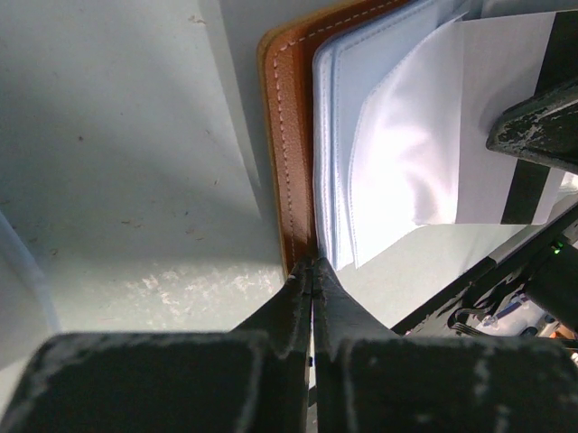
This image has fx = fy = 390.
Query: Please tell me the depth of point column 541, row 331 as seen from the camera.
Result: It's roughly 20.1 inches from the lens.
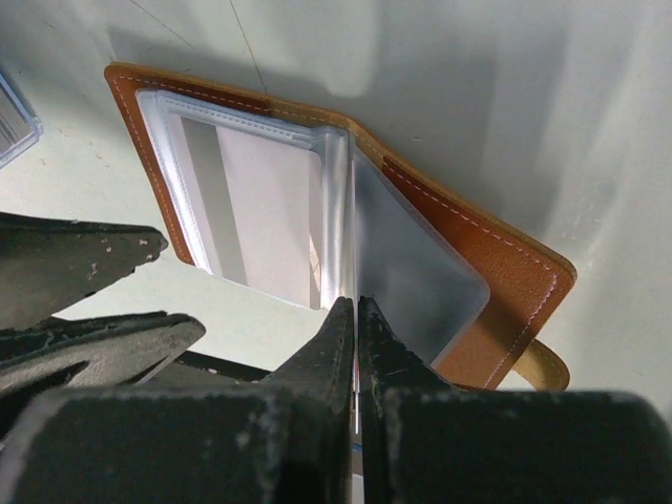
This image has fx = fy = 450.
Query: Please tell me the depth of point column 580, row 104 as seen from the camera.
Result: It's roughly 4.2 inches from the lens.
